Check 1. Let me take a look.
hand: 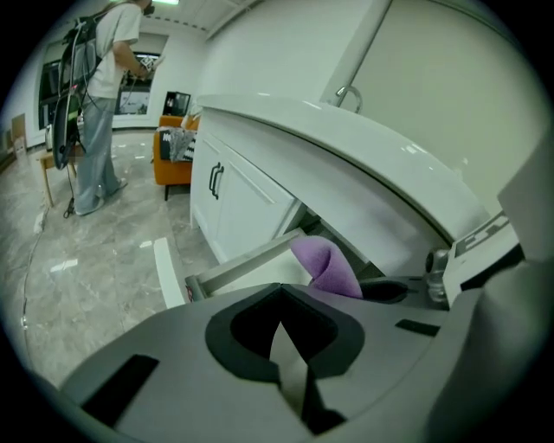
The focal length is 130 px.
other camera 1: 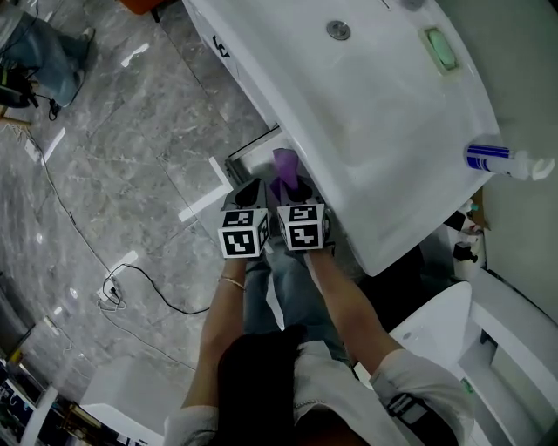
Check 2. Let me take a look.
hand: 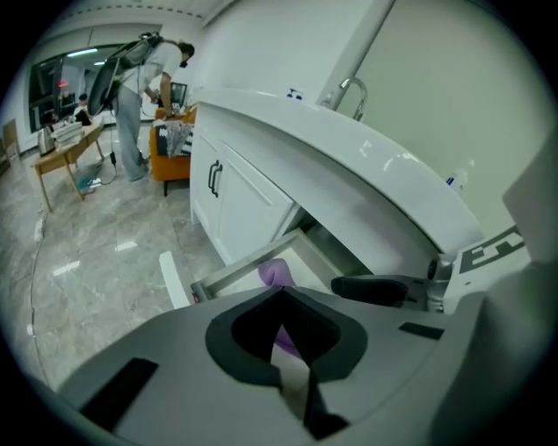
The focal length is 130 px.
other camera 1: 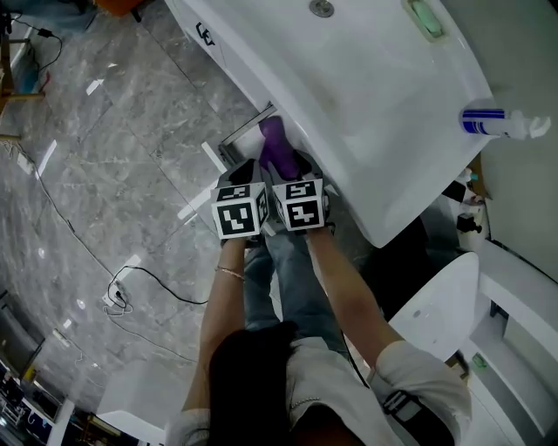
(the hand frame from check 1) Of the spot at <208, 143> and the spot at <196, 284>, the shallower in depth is the spot at <196, 284>.
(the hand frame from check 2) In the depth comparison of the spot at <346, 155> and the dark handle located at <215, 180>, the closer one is the spot at <346, 155>.
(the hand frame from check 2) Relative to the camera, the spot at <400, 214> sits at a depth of 12 cm.
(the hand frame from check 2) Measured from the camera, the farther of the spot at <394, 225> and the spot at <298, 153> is the spot at <298, 153>.
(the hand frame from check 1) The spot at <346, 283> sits 11 cm from the camera.
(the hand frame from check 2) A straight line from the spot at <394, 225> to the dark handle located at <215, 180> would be 48 cm long.
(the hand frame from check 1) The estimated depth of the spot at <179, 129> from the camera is 64 cm.
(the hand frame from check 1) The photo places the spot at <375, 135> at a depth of 10 cm.
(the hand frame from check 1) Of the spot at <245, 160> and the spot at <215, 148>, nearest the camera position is the spot at <245, 160>.
